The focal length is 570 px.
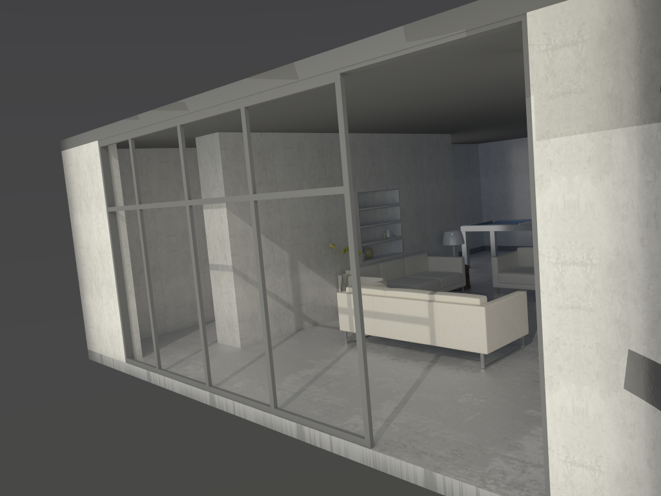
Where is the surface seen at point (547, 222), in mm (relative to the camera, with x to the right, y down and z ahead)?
(1045, -123, 2761)

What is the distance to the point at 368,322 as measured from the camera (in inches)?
243

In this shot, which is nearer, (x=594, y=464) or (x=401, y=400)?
(x=594, y=464)

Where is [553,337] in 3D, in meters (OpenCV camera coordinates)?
(1.10, 0.44, 2.82)

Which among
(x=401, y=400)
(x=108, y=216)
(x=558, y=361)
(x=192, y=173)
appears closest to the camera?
(x=558, y=361)

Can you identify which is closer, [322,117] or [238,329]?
[322,117]

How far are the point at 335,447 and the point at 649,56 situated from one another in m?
3.10

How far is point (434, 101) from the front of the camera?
17.8 ft

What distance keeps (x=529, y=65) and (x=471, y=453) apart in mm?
2380

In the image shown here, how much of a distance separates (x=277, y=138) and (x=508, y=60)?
12.3 ft

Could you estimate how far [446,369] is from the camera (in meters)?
5.32

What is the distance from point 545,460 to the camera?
294 cm

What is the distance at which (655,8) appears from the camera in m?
2.32

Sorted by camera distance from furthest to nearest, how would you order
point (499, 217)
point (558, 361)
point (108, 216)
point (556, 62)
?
point (499, 217) > point (108, 216) > point (558, 361) > point (556, 62)

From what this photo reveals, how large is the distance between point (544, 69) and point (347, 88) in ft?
6.23

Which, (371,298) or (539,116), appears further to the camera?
(371,298)

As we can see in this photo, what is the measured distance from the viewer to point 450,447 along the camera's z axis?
377cm

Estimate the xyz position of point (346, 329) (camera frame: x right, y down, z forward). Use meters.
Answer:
(0.18, 0.91, 6.43)

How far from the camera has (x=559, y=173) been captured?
269cm

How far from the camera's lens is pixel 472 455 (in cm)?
364

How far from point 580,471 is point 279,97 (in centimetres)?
295

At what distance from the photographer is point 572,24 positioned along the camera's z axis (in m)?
2.56

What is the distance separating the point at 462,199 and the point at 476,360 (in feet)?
25.7
